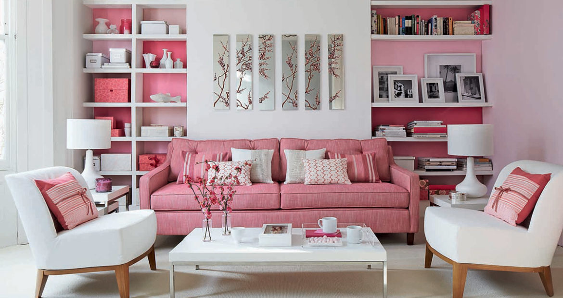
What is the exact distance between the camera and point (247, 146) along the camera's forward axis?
434 centimetres

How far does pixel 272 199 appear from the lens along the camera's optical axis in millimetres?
3617

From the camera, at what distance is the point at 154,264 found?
3020 mm

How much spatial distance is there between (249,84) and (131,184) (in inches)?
75.2

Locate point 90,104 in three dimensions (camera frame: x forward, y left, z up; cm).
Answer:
(472, 215, 51)

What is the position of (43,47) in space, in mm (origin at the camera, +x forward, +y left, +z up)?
(3898, 2214, 941)

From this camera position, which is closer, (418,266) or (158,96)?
(418,266)

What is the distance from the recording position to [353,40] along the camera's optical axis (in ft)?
15.7

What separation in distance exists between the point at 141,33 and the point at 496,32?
399cm

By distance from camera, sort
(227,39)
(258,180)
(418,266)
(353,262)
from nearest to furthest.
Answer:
(353,262)
(418,266)
(258,180)
(227,39)

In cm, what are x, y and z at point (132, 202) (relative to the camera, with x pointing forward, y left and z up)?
(484, 172, -61)

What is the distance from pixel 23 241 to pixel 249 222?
2.09 metres

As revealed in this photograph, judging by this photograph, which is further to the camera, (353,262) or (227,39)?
(227,39)

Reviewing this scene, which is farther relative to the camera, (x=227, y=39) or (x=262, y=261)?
(x=227, y=39)

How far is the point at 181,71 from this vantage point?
187 inches

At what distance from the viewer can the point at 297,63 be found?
15.6 ft

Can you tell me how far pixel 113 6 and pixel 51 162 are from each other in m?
2.06

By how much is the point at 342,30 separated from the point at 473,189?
226 cm

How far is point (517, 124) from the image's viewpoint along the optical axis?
430 centimetres

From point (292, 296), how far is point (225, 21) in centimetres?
330

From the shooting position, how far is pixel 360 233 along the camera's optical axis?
256 centimetres

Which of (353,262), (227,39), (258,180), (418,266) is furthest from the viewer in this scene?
(227,39)

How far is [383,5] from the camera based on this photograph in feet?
15.7
